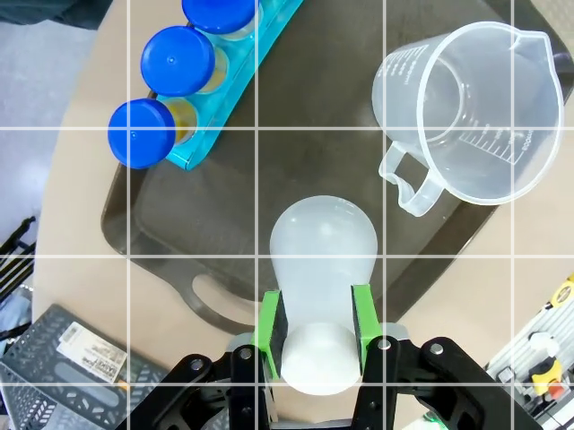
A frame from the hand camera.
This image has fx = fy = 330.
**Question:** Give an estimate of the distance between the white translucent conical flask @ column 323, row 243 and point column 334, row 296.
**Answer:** Roughly 5.1 centimeters in a straight line.

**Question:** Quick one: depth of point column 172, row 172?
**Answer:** Estimated at 26.6 centimeters.

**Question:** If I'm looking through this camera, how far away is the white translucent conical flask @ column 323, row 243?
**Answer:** About 20.5 centimeters.

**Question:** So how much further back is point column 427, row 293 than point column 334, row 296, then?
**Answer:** Point column 427, row 293 is farther by 16.1 centimeters.

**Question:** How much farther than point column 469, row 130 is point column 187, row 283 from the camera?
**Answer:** Looks like 6.1 centimeters.

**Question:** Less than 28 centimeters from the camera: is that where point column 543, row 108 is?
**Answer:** Yes

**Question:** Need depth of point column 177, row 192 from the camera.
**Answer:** Approximately 27.4 centimeters.

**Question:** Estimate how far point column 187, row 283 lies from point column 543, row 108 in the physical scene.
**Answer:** They're about 31.0 centimeters apart.

